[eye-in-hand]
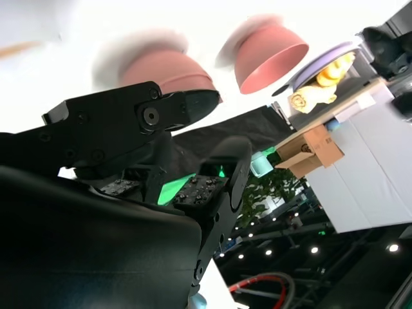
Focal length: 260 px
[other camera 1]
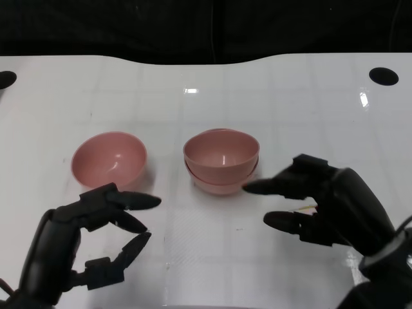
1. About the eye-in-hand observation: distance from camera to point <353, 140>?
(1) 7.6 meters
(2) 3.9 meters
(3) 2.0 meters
3
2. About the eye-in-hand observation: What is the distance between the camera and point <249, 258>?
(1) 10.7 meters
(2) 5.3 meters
2
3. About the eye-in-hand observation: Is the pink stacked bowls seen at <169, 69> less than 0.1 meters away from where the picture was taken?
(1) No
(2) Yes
1
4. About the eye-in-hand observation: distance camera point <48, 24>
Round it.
0.2 meters.
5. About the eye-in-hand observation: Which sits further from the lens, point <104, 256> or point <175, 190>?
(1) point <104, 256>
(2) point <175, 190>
2
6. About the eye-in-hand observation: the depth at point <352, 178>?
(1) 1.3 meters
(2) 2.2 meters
2
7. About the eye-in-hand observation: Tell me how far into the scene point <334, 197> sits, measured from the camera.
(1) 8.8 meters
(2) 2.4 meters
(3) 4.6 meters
2
